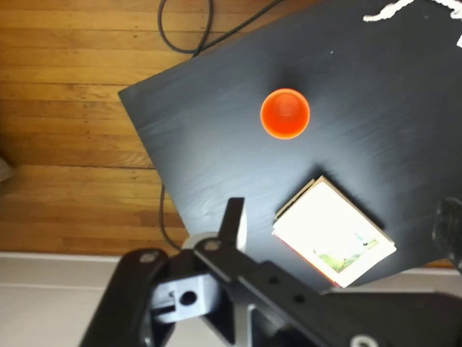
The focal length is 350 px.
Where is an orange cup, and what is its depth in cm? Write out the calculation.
Position in the image: (284, 112)
Opposite edges: (260, 113), (309, 113)
Span in the image = 309 - 260 = 49 px
Real span ≈ 8.2 cm
Depth = focal length * real span / span in the image = 350 * 8.2 / 49 = 58.6 cm
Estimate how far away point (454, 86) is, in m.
0.631
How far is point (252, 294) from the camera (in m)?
0.088
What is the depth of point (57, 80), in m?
1.104
